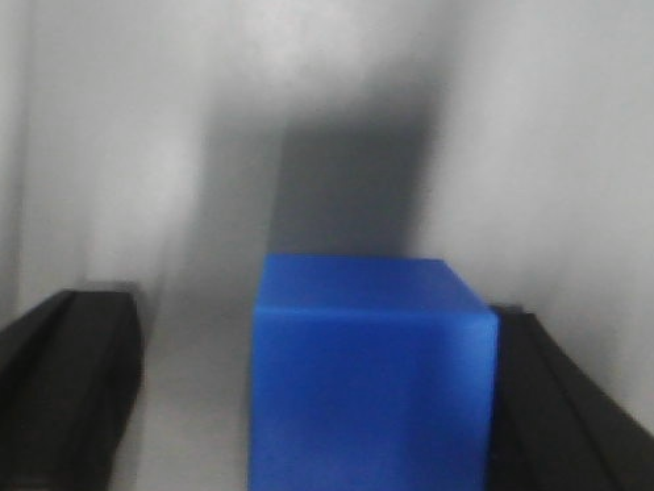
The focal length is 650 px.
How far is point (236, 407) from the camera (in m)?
0.13
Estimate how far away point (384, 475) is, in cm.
9.5
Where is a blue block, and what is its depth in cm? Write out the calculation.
Pixel: (374, 349)
Endpoints: (252, 394), (490, 402)
Size in pixels = √((490 − 252)² + (402 − 394)²) = 238 px
Actual size ≈ 3.4 cm
Distance = focal length × actual size ÷ size in pixels = 650 × 3.4 ÷ 238 = 9.3 cm
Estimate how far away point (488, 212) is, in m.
0.12
